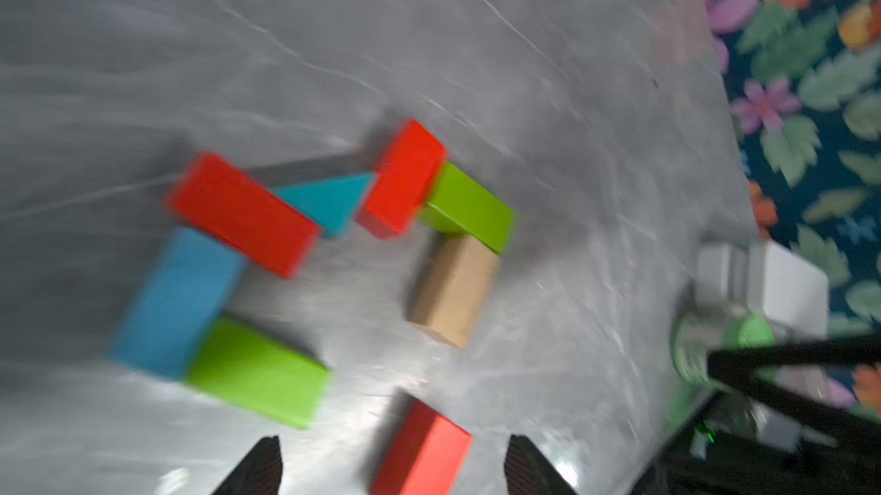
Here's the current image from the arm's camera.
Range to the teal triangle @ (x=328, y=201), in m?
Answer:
0.177 m
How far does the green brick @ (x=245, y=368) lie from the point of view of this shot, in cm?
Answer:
15.8 cm
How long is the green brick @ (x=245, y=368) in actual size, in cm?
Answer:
5.7 cm
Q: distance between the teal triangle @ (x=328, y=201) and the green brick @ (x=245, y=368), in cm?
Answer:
8.3 cm
